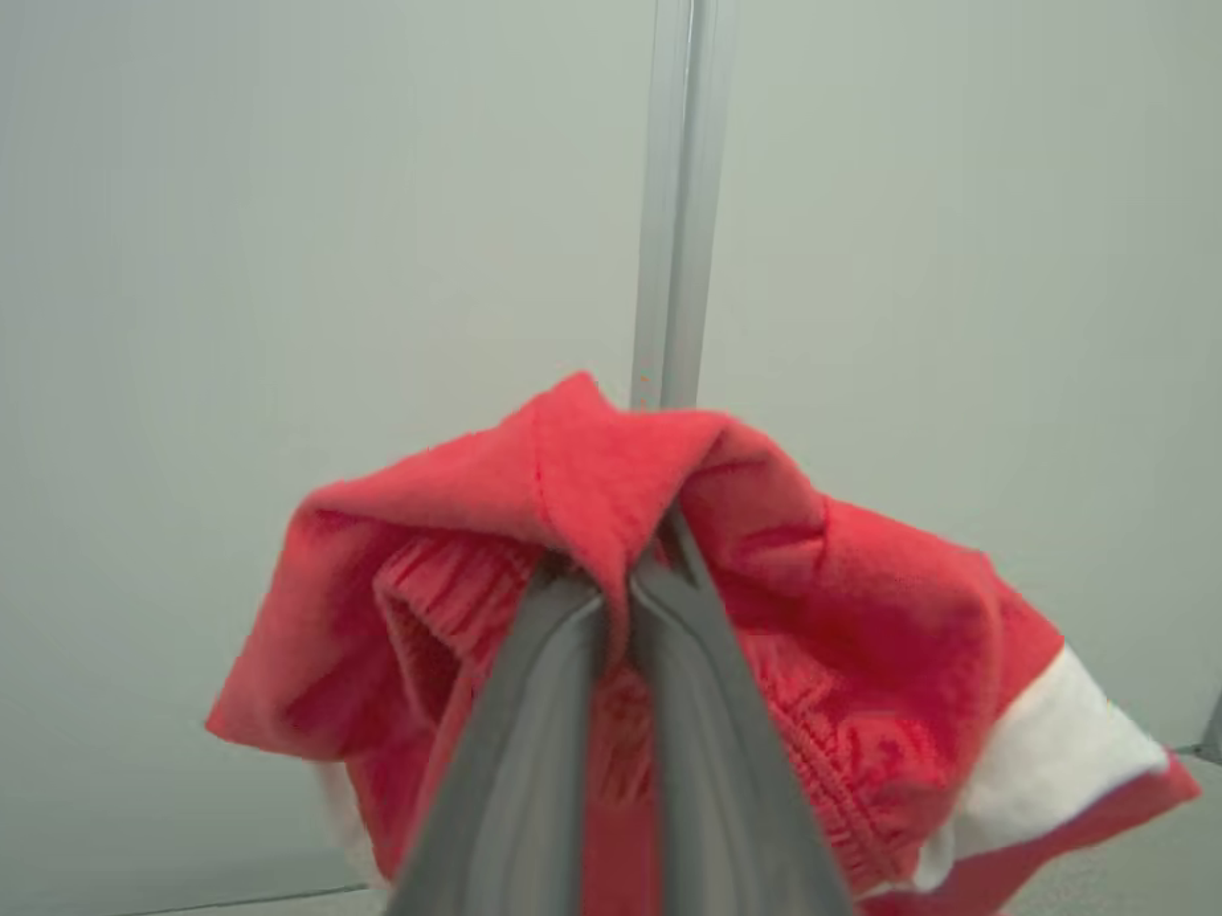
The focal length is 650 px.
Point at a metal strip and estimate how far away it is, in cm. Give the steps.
Position in the image: (659, 381)
Opposite edges: (643, 201), (715, 207)
Span in pixels = √((715 − 643)² + (207 − 201)²) = 72 px
True span ≈ 7.0 cm
Depth = focal length × true span / span in pixels = 650 × 7.0 / 72 = 63.2 cm
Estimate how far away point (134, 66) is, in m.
0.465
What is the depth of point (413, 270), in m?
0.555
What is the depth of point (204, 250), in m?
0.511
